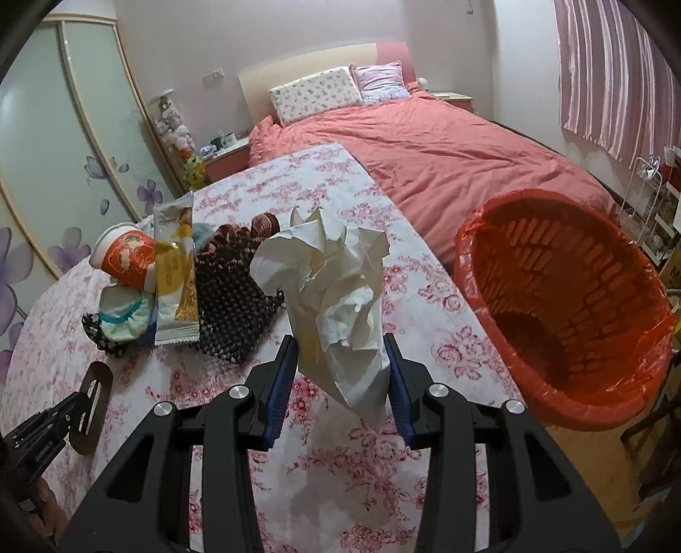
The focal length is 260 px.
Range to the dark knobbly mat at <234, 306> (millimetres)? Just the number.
185
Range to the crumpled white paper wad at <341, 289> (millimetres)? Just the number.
101
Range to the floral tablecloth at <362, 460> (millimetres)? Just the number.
115
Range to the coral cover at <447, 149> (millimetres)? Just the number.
941
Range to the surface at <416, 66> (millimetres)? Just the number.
1776
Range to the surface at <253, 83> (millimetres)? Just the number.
1566
